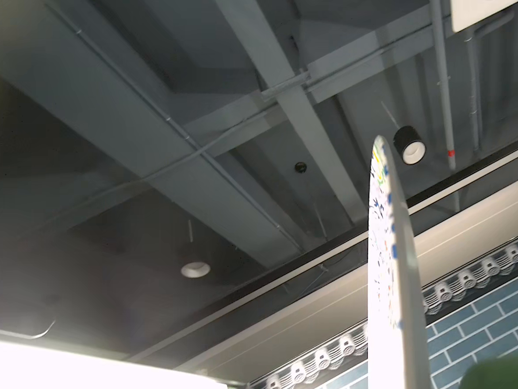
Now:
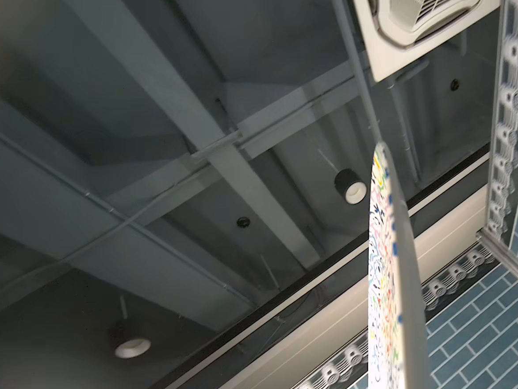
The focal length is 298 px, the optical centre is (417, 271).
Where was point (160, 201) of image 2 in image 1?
[229, 135]
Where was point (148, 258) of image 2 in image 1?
[214, 189]
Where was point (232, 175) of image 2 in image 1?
[296, 118]
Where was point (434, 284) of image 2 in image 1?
[487, 261]
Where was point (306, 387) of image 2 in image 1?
[347, 340]
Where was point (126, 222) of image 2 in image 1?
[199, 152]
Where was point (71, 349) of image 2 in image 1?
[146, 260]
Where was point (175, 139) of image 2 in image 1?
[249, 74]
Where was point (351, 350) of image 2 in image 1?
hidden
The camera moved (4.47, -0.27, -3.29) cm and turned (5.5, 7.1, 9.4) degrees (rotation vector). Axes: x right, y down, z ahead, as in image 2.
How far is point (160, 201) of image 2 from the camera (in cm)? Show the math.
Match in image 1: (229, 135)
Lens distortion: small, but non-square pixels can throw off triangulation
Estimated depth: about 158.5 cm
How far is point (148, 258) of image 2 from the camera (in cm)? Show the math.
Match in image 1: (214, 189)
Lens distortion: small, but non-square pixels can throw off triangulation
Estimated depth: about 169.3 cm
